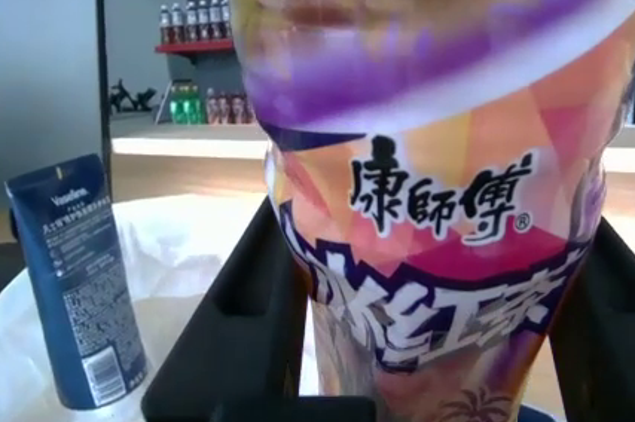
Measure the blue tube for me, longest side. Report lengths in inches. Roughly is fine. Format: JSON
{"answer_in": 7}
Does the blue tube fit in 1.2 inches of space side to side? Format: JSON
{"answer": false}
what depth is the blue tube at
Report lengths in inches. Roughly is fine. Format: JSON
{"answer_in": 13}
